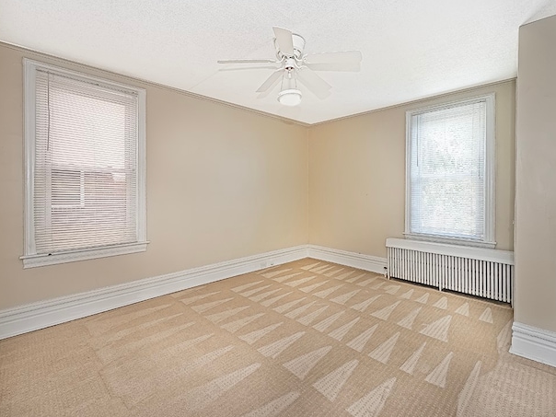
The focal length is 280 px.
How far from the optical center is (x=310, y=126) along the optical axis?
545 cm

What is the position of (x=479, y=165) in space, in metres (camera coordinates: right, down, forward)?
(2.55, -0.55, 3.53)

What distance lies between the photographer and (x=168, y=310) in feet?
10.2

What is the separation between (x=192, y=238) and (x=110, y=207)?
3.63 ft

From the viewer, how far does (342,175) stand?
4.95 metres

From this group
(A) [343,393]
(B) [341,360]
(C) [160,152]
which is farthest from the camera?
(C) [160,152]

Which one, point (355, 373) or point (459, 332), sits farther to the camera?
point (459, 332)

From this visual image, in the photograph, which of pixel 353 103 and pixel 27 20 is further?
pixel 353 103

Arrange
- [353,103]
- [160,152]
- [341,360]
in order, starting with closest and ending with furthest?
[341,360] < [160,152] < [353,103]

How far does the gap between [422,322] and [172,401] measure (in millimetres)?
2377

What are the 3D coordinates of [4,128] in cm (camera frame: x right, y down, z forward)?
(-245, -72, 250)

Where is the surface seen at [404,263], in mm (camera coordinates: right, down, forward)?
(1857, 807, 4093)

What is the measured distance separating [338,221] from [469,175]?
2128mm

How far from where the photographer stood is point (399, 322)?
112 inches

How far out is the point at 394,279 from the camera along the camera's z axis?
4214mm

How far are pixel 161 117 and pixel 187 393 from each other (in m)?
3.00

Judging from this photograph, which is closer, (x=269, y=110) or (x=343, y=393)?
(x=343, y=393)

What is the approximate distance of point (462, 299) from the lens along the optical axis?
136 inches

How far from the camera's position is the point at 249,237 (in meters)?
4.57

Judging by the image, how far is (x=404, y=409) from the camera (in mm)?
1712

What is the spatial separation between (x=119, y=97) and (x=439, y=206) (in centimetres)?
430

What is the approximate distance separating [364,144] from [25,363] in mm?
4772

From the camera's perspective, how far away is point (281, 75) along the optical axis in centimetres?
258
